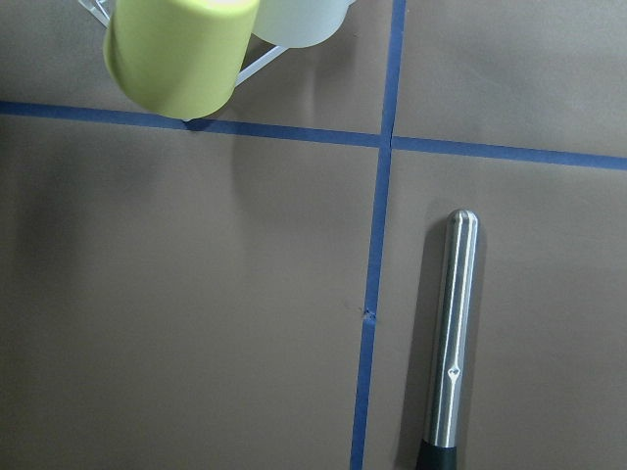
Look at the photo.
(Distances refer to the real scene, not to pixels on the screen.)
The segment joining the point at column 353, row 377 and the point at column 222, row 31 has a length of 25.6 cm.
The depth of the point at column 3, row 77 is 34.5 cm.
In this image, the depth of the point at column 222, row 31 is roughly 20.8 cm.
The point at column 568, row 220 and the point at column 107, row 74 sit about 36.9 cm from each other.
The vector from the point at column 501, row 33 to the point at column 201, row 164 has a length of 24.9 cm.
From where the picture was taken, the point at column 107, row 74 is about 34.5 cm away.
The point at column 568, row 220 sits 34.8 cm from the camera.
